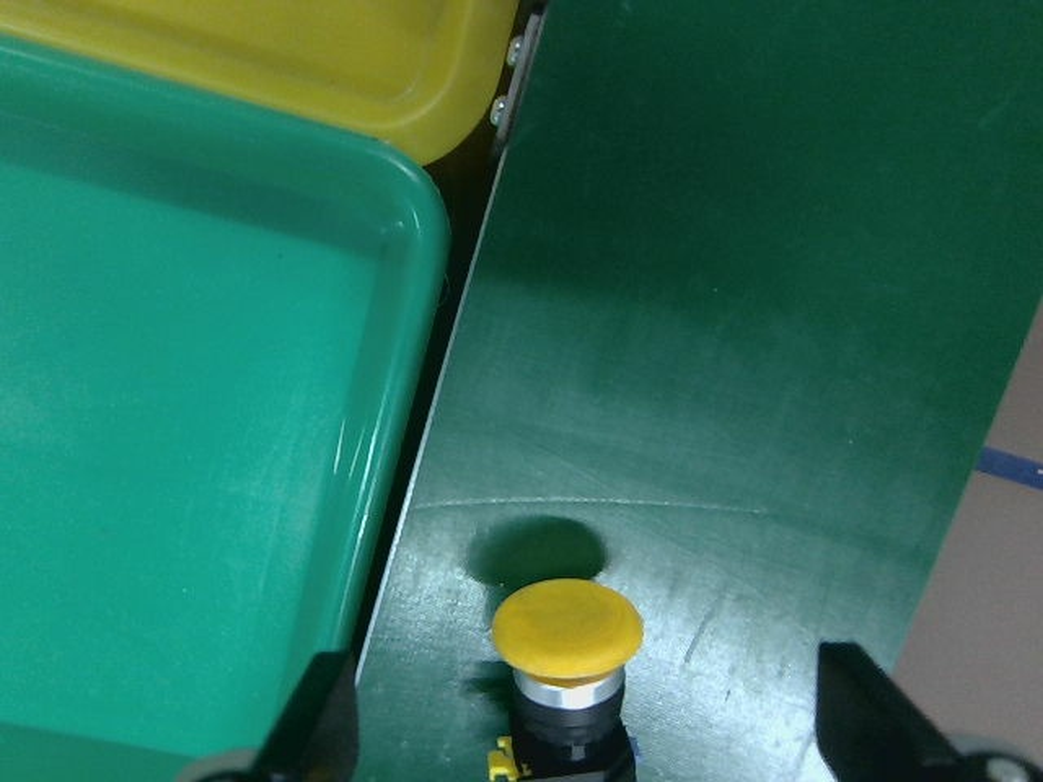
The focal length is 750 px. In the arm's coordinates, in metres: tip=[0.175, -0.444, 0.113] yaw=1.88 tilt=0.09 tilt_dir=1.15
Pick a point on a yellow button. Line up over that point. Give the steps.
Yellow button: pixel (563, 628)
Where the gripper would land: (558, 582)
Error right in the picture ≈ -0.001 m
Error up in the picture ≈ -0.008 m
Picture right, in the arm's axes = (cos(yaw), sin(yaw)) = (cos(1.88), sin(1.88)) = (-0.304, 0.953)
Picture up, in the arm's axes = (-sin(yaw), cos(yaw)) = (-0.953, -0.304)
Move = error right × picture right + error up × picture up = -0.001 × (-0.304, 0.953) + (-0.008) × (-0.953, -0.304) = (0.008, 0.001) m
New position = tip + move = (0.175, -0.444) + (0.008, 0.001) = (0.183, -0.443) m
Length of the move = √(0.008² + 0.001²) = 0.008 m
Lined up before moving (within 0.02 m)? 0.008 < 0.02, so yes
